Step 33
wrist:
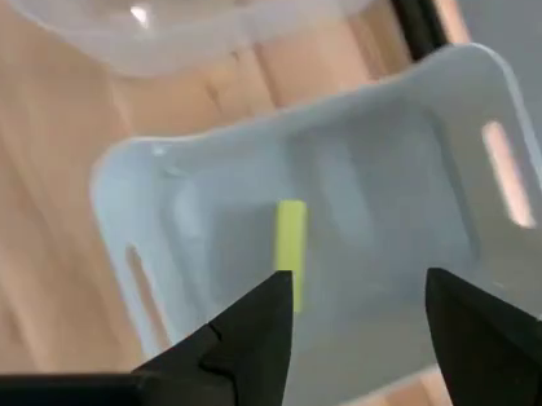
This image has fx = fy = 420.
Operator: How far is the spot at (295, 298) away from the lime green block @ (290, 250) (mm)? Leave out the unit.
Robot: 28
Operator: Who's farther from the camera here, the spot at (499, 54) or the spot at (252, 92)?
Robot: spot at (499, 54)
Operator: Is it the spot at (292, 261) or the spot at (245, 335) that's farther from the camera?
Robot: spot at (292, 261)
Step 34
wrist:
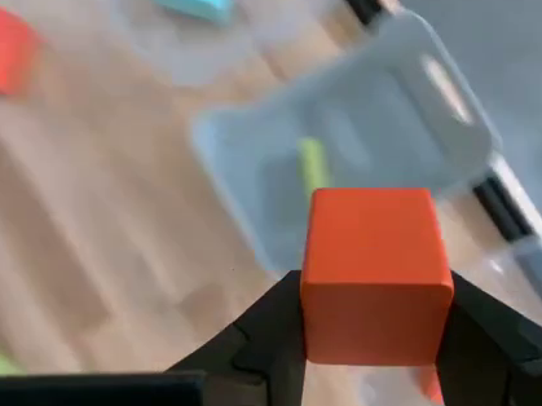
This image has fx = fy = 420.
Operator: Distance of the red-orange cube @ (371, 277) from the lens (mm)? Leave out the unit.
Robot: 81
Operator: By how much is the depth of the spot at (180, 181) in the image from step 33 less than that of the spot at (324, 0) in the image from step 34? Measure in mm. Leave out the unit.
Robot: 139
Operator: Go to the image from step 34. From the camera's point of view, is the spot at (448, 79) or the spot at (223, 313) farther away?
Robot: spot at (223, 313)
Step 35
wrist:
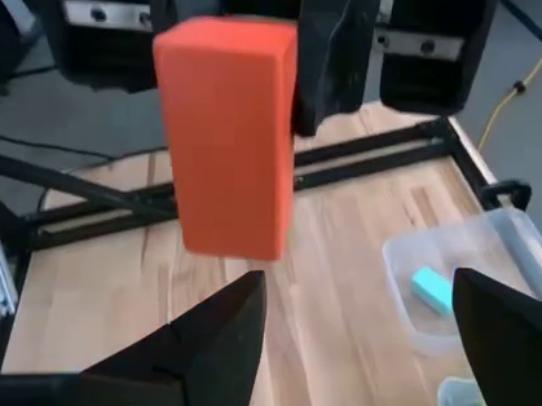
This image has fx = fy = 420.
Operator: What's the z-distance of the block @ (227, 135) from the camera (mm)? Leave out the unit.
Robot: 122
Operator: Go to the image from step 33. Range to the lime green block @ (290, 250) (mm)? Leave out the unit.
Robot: 234
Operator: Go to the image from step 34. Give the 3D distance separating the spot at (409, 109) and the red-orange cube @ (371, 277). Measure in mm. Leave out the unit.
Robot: 331
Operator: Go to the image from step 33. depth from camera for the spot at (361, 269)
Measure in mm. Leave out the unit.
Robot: 263
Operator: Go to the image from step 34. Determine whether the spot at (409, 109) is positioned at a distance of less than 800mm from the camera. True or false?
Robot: True
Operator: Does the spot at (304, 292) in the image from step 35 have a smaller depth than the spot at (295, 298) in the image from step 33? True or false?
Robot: False
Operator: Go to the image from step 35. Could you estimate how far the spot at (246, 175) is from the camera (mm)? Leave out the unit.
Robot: 127
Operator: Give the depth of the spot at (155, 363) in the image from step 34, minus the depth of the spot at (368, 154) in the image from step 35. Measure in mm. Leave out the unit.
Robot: -384
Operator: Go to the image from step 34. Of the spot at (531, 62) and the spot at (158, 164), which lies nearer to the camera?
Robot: spot at (158, 164)
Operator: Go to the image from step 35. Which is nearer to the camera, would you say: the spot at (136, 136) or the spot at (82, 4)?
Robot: spot at (82, 4)
